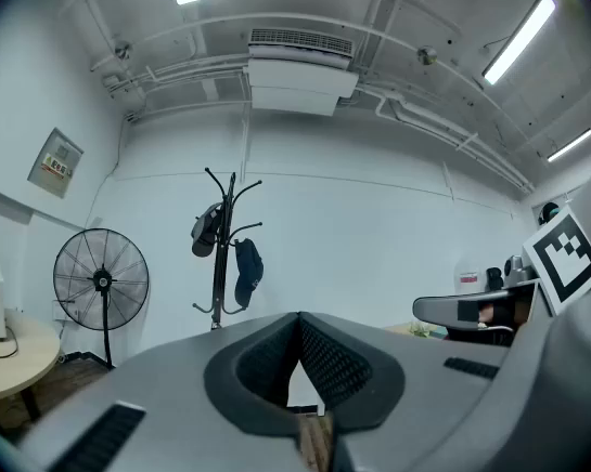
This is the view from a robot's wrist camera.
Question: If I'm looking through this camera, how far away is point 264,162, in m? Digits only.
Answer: 1.58

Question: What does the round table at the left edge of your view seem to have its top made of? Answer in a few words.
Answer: Light-coloured wood or laminate.

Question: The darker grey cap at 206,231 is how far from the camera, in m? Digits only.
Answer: 0.76

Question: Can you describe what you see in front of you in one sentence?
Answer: I see my gripper in a white-walled room with a coat rack holding caps, a large standing fan on the left, a black-and-white marker on the right, and pipes and lights overhead.

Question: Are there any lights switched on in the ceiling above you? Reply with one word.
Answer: Yes

